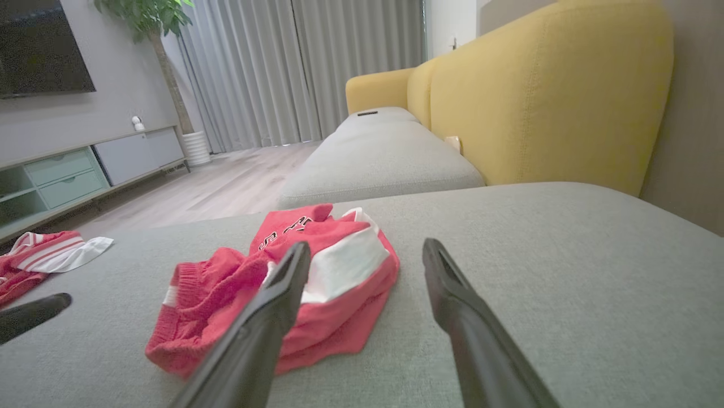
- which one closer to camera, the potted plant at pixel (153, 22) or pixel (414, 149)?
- Pixel (414, 149) is nearer.
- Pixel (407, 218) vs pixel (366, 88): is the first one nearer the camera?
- yes
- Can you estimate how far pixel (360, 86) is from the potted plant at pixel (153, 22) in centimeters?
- About 222 centimetres.
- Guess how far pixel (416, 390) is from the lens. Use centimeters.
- I'd say 19 centimetres.
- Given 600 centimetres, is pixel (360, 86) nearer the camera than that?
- yes
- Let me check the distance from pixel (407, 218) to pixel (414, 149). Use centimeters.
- Roughly 54 centimetres in a straight line.
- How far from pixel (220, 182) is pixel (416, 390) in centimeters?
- Somewhere around 263 centimetres.
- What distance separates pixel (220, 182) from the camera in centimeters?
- About 243 centimetres.
